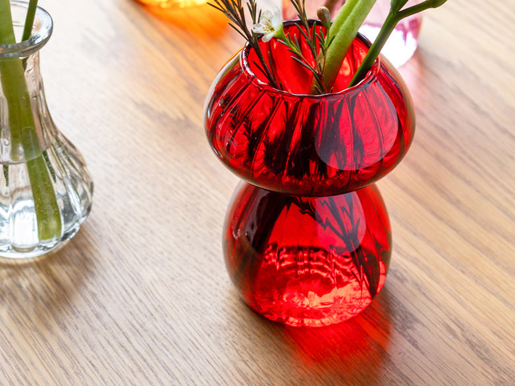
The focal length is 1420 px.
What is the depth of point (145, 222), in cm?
70.5
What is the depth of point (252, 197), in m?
0.634
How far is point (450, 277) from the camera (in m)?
0.669
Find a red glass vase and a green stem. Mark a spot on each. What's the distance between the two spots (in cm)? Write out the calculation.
Red glass vase: pixel (307, 181), depth ≈ 58.4 cm
Green stem: pixel (13, 64), depth ≈ 64.0 cm
Difference in the image plane ≈ 13.4 cm
Depth difference = 64.0 - 58.4 = 5.6 cm
Straight-line distance = sqrt(difference in the image plane^2 + depth difference^2) = sqrt(13.4^2 + 5.6^2) = 14.5 cm
